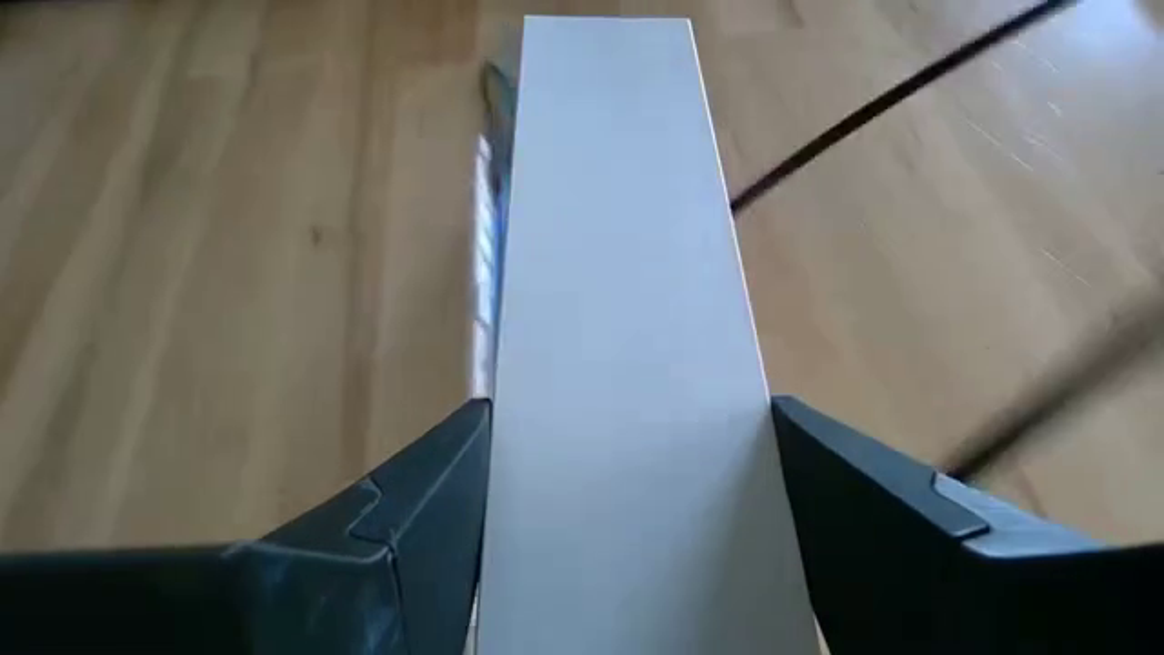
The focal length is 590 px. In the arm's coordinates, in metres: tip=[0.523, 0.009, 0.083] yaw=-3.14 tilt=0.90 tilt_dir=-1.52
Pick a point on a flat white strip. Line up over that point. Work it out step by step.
Flat white strip: pixel (619, 310)
Going straight down, the gripper lands at: (640, 430)
Gap right in the picture ≈ -0.003 m
Gap up in the picture ≈ 0.019 m
Picture right, in the arm's axes = (cos(yaw), sin(yaw)) = (cos(-3.14), sin(-3.14)) = (-1.000, -0.002)
Picture up, in the arm's axes = (-sin(yaw), cos(yaw)) = (0.002, -1.000)
Move = gap right · picture right + gap up · picture up = -0.003 · (-1.000, -0.002) + 0.019 · (0.002, -1.000) = (0.003, -0.019) m
New position = tip + move = (0.523, 0.009) + (0.003, -0.019) = (0.526, -0.010) m
Distance to move = √(0.003² + (-0.019)²) = 0.019 m
Already lined up (within 0.02 m)? 0.019 < 0.02, so yes
